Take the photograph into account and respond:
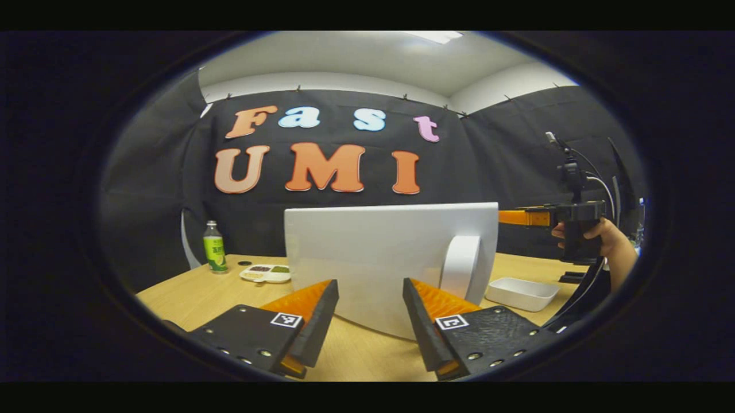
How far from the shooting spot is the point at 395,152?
87.6 centimetres

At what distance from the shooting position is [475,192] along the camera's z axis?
85.5 cm

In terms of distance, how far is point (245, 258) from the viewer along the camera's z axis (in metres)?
0.630

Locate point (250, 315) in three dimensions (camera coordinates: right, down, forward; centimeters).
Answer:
(-5.9, 6.1, 6.4)

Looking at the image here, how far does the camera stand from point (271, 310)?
0.263 feet

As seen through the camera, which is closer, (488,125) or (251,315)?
(251,315)

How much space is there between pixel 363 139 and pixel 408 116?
34.7 cm

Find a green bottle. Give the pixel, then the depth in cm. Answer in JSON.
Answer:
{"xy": [213, 248], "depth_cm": 38.5}

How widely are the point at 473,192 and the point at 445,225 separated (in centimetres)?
86.8

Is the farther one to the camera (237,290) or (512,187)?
(512,187)

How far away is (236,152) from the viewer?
784mm

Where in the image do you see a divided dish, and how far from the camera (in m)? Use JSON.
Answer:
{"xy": [266, 273], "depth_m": 0.464}

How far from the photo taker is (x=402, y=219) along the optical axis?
0.578 ft

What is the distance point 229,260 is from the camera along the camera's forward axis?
56.6cm

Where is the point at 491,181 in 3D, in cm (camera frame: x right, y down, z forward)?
(71.8, -18.6, 87.2)

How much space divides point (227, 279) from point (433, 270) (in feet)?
1.786

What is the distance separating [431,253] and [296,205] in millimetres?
759

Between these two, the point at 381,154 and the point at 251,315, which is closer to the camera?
the point at 251,315

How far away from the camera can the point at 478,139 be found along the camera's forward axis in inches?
37.12

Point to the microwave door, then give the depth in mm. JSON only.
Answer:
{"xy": [390, 257], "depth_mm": 187}
